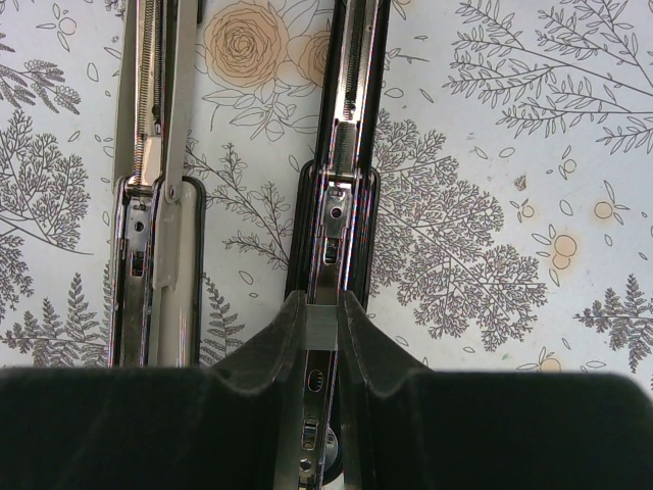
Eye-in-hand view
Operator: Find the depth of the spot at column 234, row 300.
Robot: 19.6cm
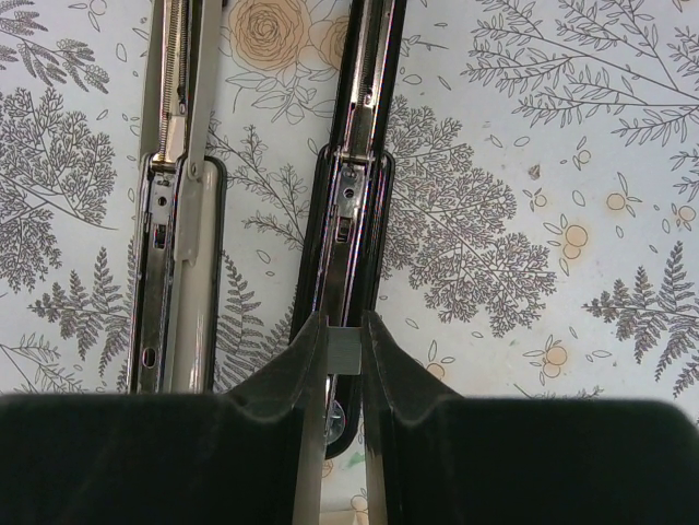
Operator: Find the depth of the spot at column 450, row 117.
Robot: 20.4cm
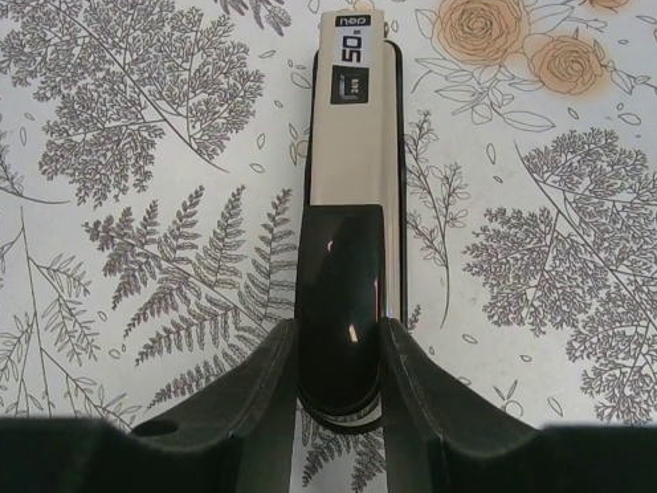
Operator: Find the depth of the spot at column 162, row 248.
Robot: 21.8cm
